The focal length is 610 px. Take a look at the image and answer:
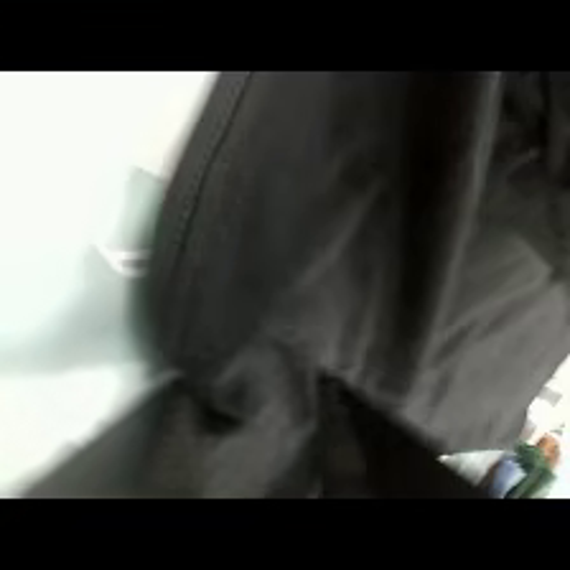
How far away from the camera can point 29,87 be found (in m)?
0.10
